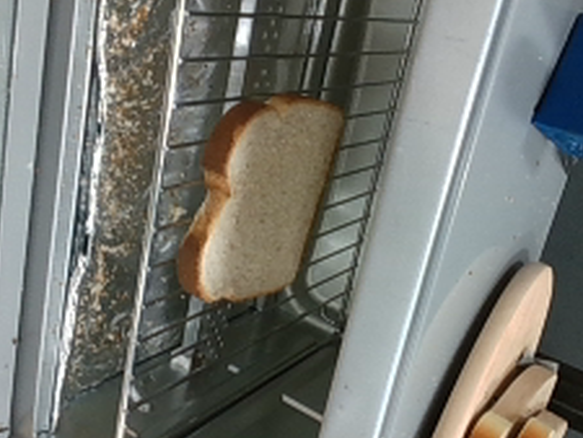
Depth-wise, the point at x=19, y=200 or the point at x=364, y=32: which comes first? Answer: point at x=19, y=200
In this picture, how far from the camera is the point at x=151, y=138? (Unit: centimeters) Answer: 40.7
Estimate the camera's range to the toast. (Unit: centimeters) Answer: 36.0
How far away from the viewer does the rack near x=330, y=66 sit? (Unit: centimeters) Answer: 48.5
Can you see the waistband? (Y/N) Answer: N
